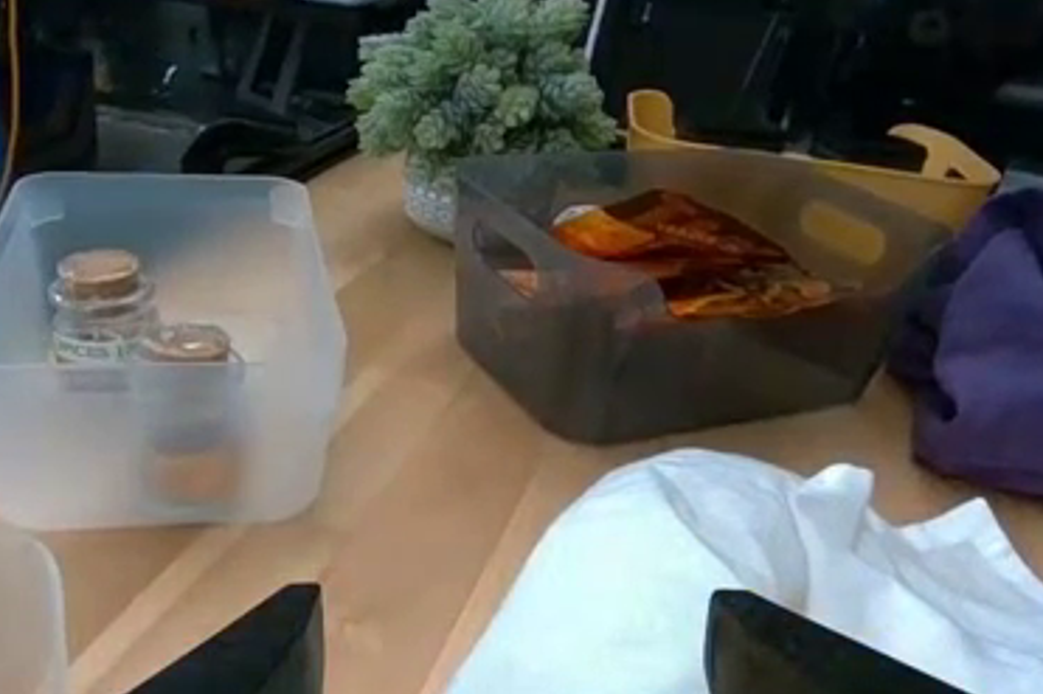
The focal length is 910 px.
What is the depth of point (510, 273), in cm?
39.6
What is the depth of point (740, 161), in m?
0.49
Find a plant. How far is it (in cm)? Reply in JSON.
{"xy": [473, 85], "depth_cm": 47.5}
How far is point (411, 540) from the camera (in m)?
0.33
